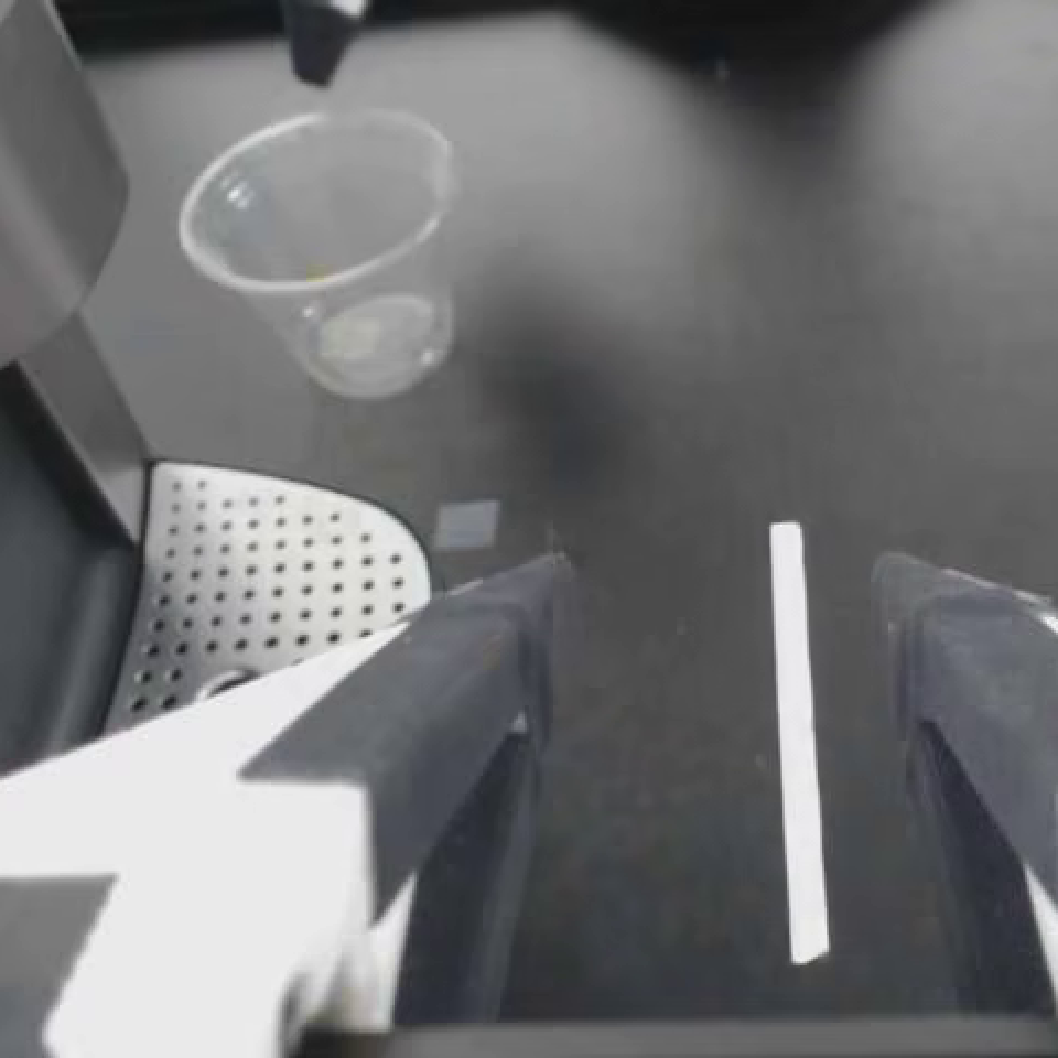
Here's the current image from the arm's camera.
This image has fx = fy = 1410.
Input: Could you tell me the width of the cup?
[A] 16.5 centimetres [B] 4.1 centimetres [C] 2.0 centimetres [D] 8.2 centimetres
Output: D
